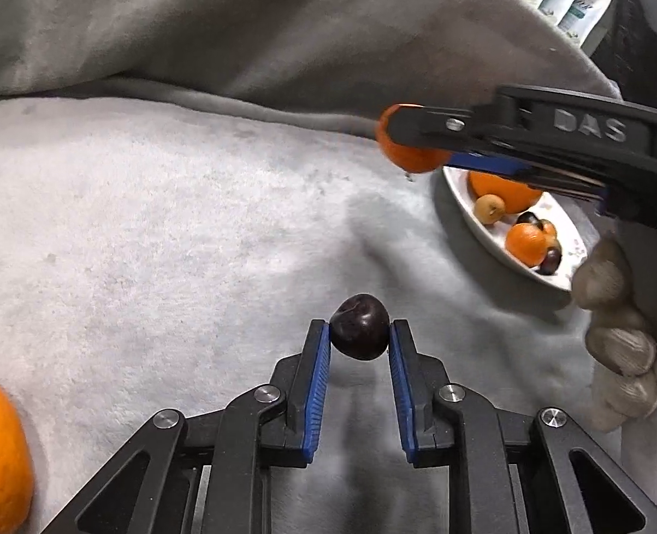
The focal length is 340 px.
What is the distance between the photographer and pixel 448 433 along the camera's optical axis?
0.224 feet

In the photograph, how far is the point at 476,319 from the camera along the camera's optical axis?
0.639ft

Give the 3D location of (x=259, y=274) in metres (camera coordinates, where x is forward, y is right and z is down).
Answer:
(0.164, -0.034, 0.004)

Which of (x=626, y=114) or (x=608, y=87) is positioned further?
(x=608, y=87)

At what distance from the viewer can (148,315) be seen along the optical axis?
0.427ft

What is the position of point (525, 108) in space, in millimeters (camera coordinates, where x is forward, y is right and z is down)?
(79, 58, -47)

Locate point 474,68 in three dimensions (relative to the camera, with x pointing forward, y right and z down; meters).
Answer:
(0.245, 0.130, -0.180)

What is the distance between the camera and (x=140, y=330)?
0.409 feet

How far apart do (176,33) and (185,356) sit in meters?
0.21

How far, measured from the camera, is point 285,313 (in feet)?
0.51

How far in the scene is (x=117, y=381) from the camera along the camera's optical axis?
4.27 inches

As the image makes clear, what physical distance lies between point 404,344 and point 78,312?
0.438 feet

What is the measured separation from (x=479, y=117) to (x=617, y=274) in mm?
84

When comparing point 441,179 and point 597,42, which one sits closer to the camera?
point 441,179

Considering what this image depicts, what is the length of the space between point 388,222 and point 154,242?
14.6 centimetres

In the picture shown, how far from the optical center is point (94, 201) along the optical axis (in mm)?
148

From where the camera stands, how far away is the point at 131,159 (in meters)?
0.17

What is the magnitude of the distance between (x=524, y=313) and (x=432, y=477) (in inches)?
5.76

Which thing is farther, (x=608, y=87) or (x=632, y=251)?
(x=608, y=87)

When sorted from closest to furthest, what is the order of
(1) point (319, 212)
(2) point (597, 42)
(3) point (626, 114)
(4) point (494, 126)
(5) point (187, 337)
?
(3) point (626, 114)
(4) point (494, 126)
(5) point (187, 337)
(1) point (319, 212)
(2) point (597, 42)

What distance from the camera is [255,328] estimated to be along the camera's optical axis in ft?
0.48

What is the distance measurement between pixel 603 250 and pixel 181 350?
0.598 ft

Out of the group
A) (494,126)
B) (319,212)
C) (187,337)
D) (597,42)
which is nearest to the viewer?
(494,126)
